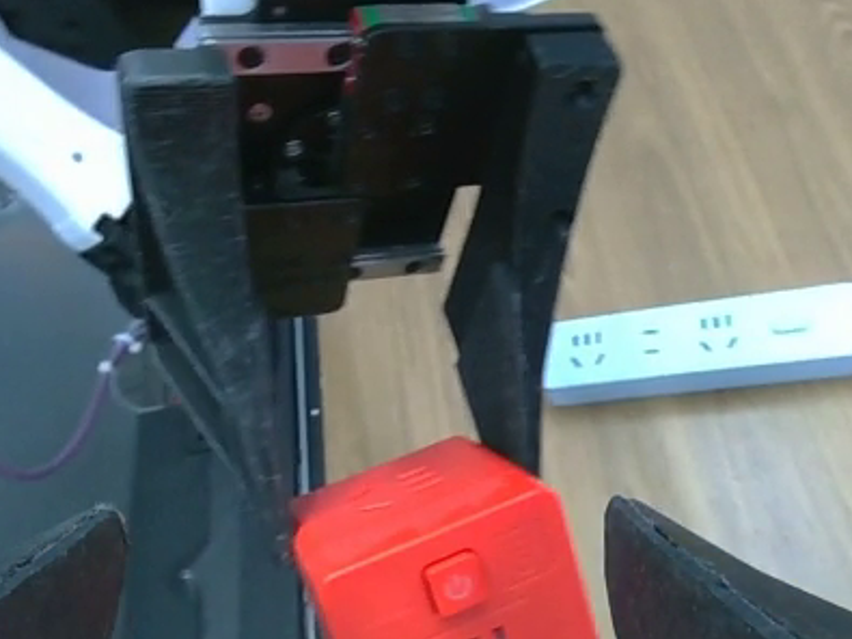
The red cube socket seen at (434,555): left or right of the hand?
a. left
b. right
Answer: b
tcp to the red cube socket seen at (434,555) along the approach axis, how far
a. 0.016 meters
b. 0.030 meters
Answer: a
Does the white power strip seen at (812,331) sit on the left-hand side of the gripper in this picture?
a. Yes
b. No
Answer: b
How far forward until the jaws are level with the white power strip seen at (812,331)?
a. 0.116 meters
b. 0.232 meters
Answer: b
